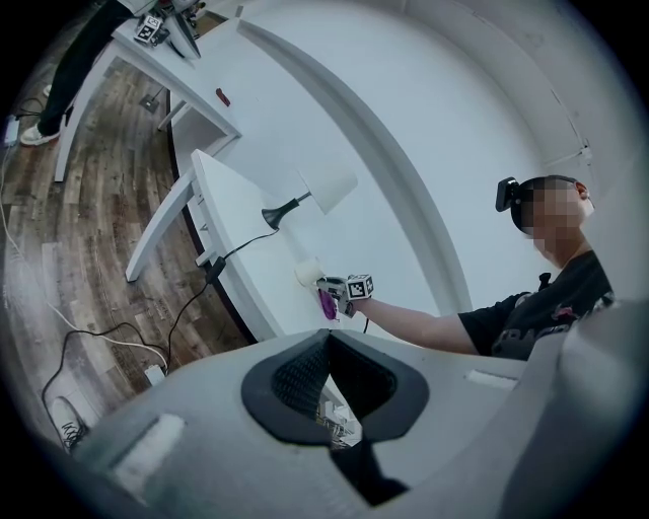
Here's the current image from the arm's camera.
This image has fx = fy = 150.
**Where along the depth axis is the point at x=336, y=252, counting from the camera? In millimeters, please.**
862 mm or so.

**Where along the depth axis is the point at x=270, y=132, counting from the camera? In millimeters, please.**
829 mm or so.

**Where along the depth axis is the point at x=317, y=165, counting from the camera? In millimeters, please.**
470 mm or so.

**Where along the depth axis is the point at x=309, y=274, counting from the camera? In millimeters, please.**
535 mm or so.

